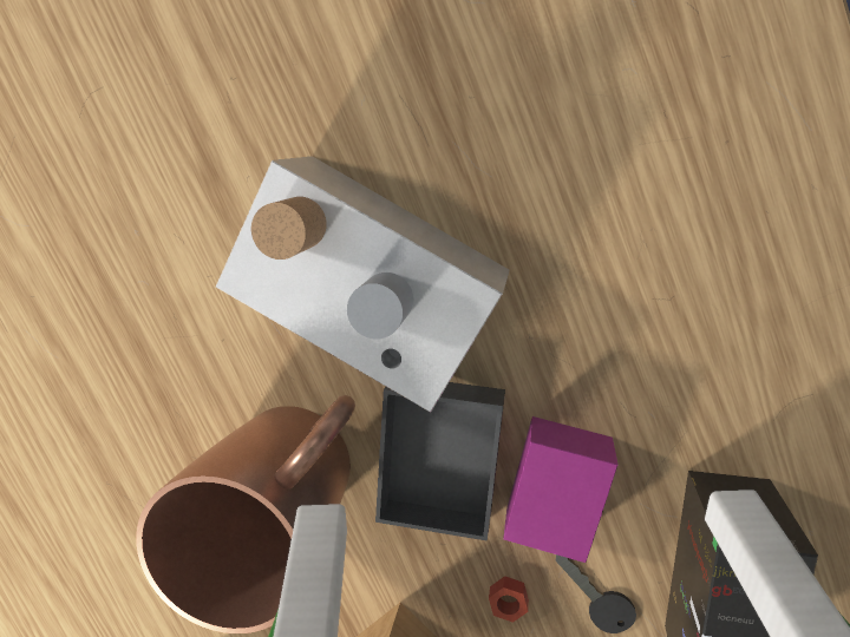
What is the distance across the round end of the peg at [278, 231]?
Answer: roughly 2.2 cm
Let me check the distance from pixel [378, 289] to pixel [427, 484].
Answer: roughly 14.2 cm
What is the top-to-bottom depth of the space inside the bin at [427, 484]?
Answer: roughly 2.0 cm
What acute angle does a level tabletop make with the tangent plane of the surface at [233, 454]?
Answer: roughly 88°
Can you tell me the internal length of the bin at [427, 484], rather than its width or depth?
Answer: roughly 7.0 cm
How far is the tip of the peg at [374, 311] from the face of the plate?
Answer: roughly 2.2 cm
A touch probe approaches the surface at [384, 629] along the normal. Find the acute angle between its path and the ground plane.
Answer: roughly 0°
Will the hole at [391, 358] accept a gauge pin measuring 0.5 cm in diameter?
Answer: yes
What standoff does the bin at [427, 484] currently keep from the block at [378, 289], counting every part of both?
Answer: roughly 0.4 cm
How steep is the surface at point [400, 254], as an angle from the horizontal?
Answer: roughly 0°
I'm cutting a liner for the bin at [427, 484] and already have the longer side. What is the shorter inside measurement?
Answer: roughly 5.4 cm
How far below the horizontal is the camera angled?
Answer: roughly 72°
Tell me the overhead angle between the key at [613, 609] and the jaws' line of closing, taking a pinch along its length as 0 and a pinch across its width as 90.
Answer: roughly 58°
